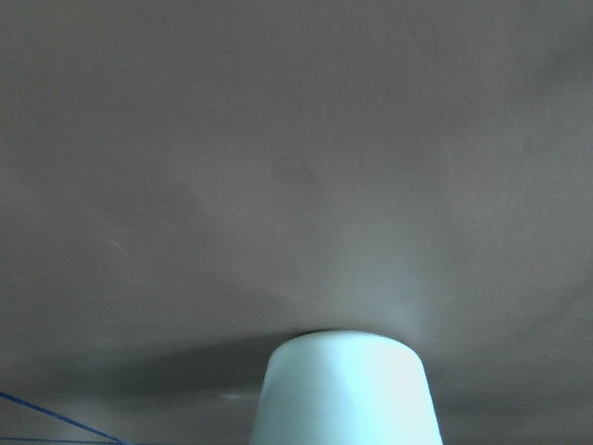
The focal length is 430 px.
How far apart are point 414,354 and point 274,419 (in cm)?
5.8

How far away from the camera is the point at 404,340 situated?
0.507 feet

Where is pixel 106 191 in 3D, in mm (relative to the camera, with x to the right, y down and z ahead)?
(-44, -8, 98)

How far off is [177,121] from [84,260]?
0.213 feet

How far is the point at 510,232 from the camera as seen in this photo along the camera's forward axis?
0.330 feet

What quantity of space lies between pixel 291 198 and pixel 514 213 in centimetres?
5.0

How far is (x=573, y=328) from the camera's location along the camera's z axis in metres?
0.14

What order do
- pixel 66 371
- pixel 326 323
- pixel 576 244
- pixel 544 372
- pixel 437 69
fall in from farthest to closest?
pixel 66 371 > pixel 544 372 > pixel 326 323 > pixel 576 244 > pixel 437 69

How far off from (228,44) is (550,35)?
0.159 ft

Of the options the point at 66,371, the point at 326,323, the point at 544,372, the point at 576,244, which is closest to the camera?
the point at 576,244

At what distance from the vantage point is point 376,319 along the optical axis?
0.467 ft

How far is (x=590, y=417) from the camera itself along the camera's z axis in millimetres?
220

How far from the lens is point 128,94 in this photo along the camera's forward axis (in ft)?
0.25

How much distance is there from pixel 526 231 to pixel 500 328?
0.181 ft

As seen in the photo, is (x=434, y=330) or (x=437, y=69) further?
(x=434, y=330)

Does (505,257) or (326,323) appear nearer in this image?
(505,257)

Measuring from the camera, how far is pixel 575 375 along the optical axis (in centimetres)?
17.3

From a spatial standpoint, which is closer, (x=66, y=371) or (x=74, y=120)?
(x=74, y=120)

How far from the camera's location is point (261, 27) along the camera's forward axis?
0.07 metres

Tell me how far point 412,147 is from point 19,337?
0.18 metres

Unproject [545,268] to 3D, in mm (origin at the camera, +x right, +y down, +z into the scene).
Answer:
(65, 11, 112)

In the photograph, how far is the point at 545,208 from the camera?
9.3 centimetres

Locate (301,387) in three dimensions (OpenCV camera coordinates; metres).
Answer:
(0.001, 0.047, 0.125)
